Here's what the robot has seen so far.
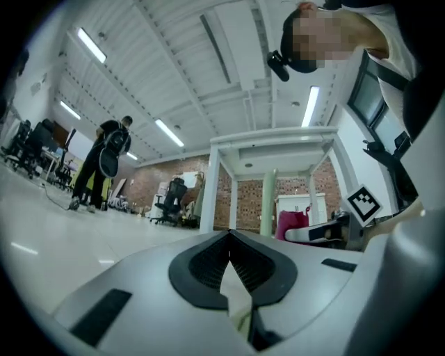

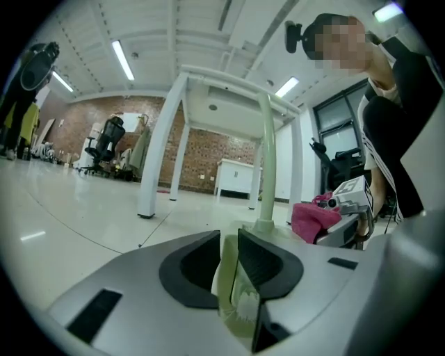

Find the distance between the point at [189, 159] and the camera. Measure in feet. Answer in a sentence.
It's 8.0 feet away.
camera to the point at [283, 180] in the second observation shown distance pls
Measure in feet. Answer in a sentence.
It's roughly 8.8 feet from the lens.
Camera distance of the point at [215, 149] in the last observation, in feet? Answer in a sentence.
The depth is 8.6 feet.
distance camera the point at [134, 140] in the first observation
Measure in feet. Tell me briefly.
Close to 11.5 feet.
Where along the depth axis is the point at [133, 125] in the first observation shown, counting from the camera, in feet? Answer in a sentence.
The camera is 9.3 feet from the point at [133, 125] in the first observation shown.
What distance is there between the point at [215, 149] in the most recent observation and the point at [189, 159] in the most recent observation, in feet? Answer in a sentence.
My estimate is 2.3 feet.
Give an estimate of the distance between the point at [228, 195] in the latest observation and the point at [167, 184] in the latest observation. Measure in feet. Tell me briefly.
Around 4.7 feet, point to point.
